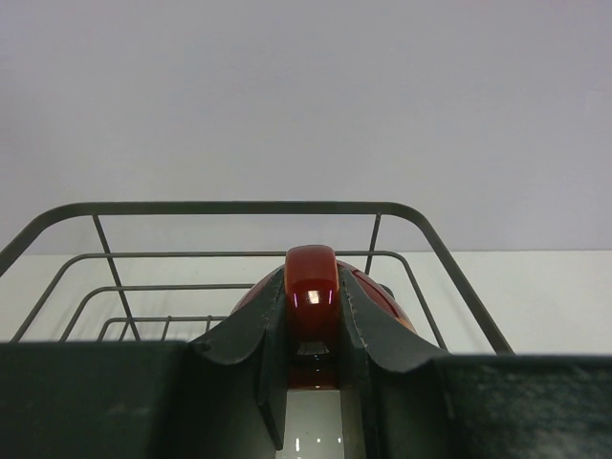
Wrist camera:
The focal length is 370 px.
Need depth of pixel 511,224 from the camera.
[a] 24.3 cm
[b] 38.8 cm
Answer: b
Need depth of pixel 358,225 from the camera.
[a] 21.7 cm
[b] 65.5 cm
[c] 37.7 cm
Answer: c
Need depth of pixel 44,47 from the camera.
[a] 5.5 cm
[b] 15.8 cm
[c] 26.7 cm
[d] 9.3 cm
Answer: c
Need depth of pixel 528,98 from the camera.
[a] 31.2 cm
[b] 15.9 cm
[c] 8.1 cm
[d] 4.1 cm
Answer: a
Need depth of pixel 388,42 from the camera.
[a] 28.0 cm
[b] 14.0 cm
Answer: a
